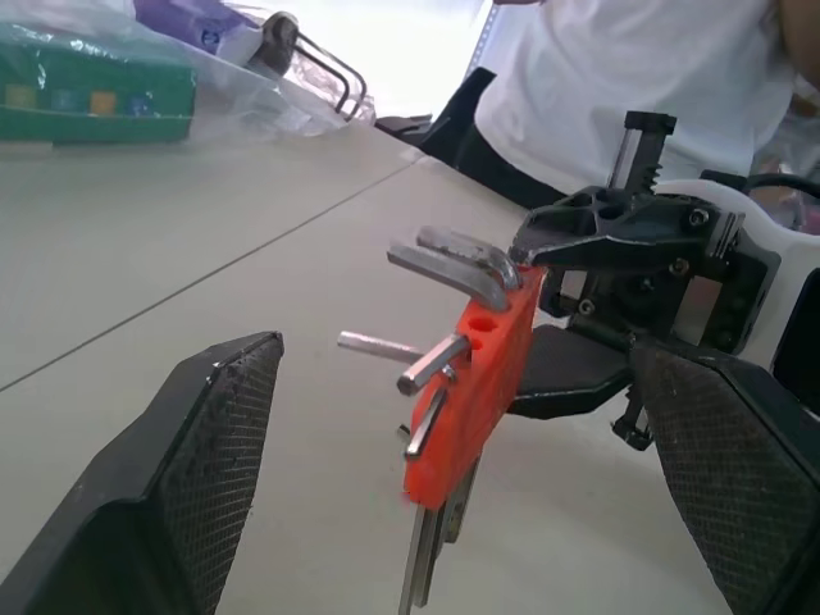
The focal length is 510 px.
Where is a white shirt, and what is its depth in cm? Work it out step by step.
Position in the image: (705, 63)
Edge pixels: (483, 96), (789, 96)
Apparent size = 789 - 483 = 306 px
Actual size: about 38.2 cm
Distance from the camera = focal length * actual size / apparent size = 510 * 38.2 / 306 = 63.7 cm
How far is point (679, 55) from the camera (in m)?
0.589
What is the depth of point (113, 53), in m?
0.385
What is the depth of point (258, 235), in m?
0.393
